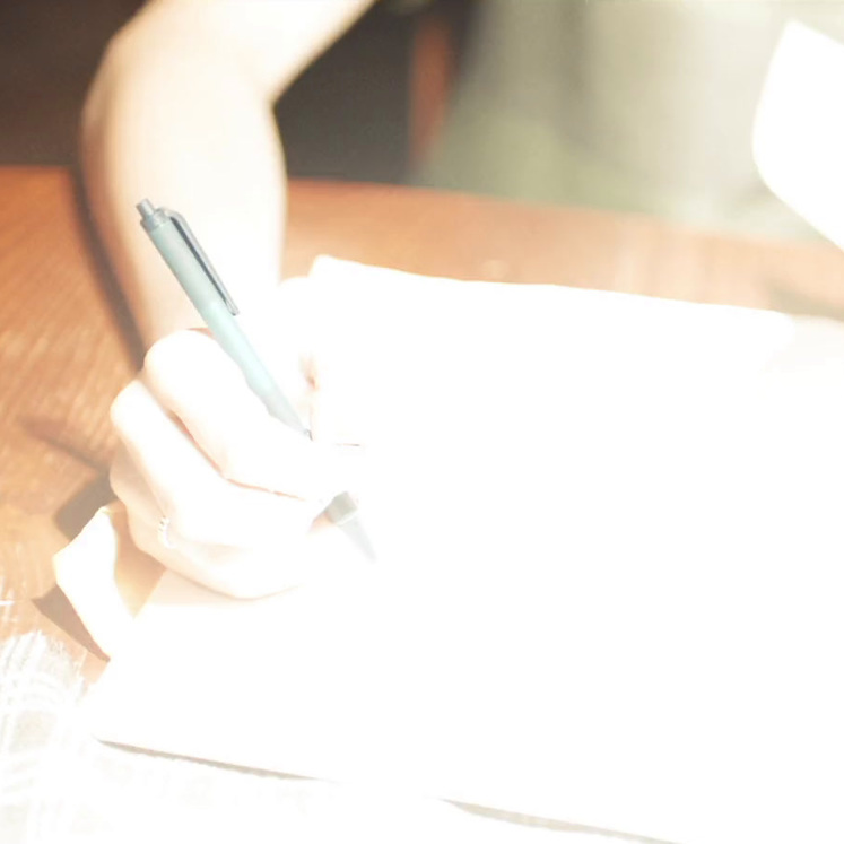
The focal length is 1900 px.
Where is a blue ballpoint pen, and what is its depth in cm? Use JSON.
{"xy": [231, 333], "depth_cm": 62.9}
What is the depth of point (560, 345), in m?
0.70
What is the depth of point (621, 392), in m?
0.68
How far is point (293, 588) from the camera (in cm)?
61.6
